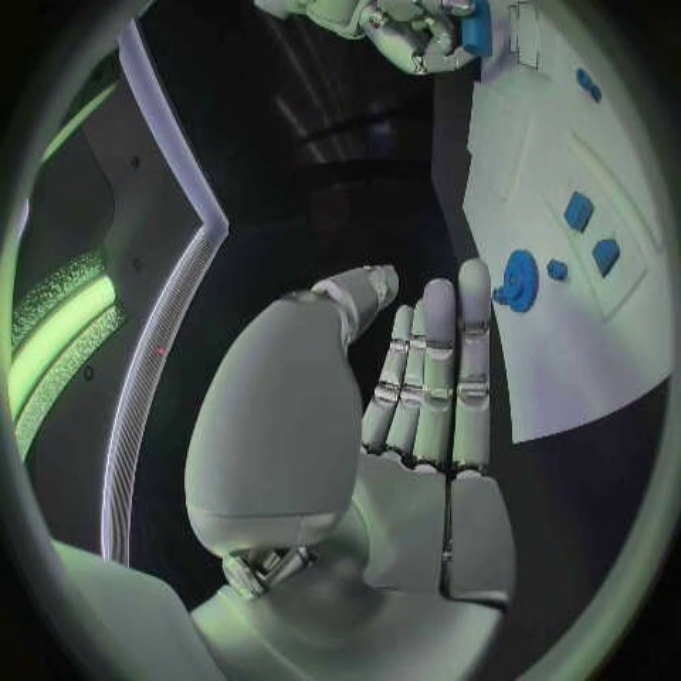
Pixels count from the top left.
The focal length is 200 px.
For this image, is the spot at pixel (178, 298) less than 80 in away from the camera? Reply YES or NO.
YES

